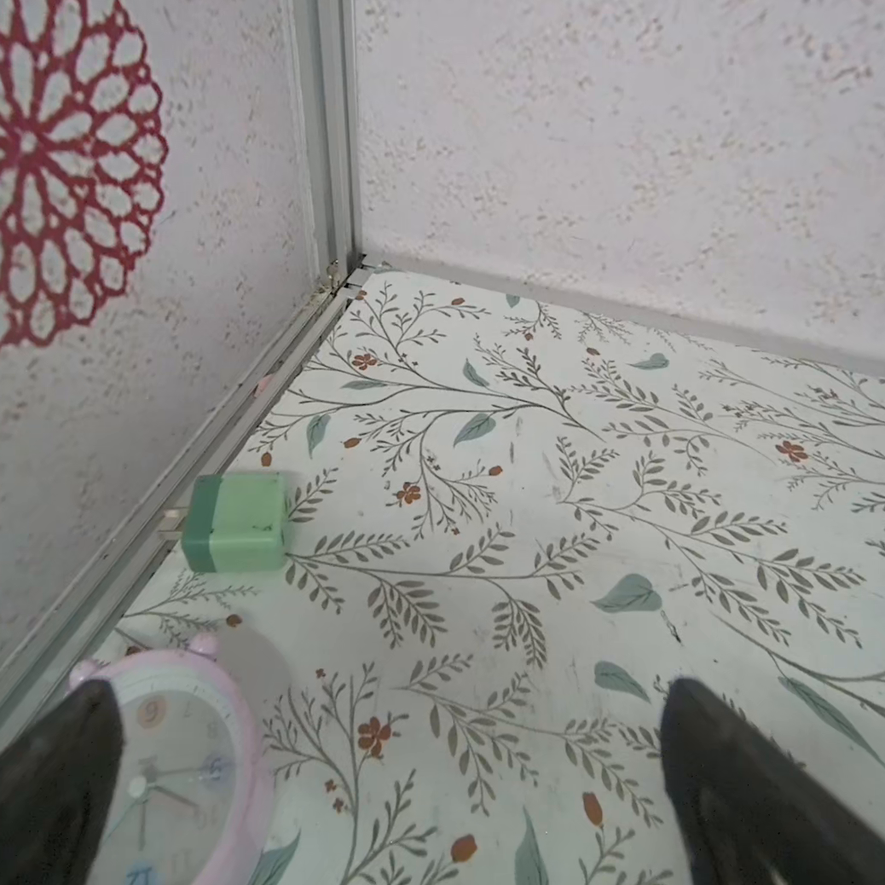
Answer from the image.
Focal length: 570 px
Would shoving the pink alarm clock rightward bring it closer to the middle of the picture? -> Yes
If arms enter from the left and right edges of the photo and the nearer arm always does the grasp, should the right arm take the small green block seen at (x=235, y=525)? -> No
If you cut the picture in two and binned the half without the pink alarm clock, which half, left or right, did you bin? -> Right
